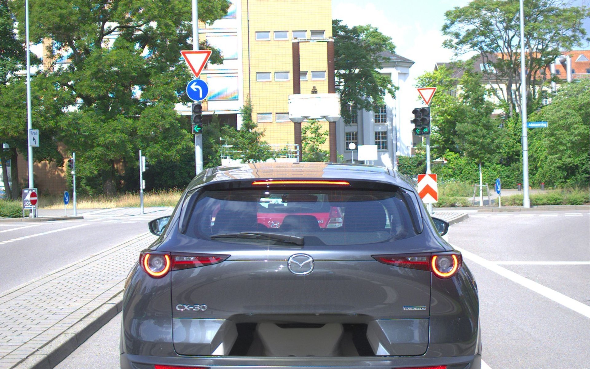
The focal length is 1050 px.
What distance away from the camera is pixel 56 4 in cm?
6399

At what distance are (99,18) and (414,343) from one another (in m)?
63.3

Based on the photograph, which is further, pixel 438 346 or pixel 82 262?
pixel 82 262

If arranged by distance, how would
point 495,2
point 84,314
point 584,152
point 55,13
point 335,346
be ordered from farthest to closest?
point 495,2 → point 55,13 → point 584,152 → point 84,314 → point 335,346

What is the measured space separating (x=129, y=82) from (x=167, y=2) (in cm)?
551

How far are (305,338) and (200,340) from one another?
1.62ft

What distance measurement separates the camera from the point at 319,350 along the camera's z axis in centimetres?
475

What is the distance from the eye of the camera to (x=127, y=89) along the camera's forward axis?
6613 cm

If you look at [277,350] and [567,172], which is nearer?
[277,350]

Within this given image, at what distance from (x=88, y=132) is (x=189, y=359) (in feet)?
203

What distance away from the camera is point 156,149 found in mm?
67326

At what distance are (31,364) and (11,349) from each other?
0.75 meters

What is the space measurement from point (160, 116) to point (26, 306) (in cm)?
5667

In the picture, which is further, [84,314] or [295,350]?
[84,314]

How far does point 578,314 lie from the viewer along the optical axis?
11.0 meters

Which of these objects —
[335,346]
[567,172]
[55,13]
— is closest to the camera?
[335,346]

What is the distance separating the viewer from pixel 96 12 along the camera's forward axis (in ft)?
216

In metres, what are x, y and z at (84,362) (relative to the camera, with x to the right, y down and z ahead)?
(-1.63, 1.41, 8.25)

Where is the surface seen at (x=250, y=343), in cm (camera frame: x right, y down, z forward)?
(-18, 69, 451)

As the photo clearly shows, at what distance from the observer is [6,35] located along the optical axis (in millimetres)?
65737

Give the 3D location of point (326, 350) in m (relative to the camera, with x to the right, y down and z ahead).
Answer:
(0.15, 0.77, 4.82)

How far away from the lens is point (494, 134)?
173 feet

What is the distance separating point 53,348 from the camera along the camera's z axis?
8208 mm
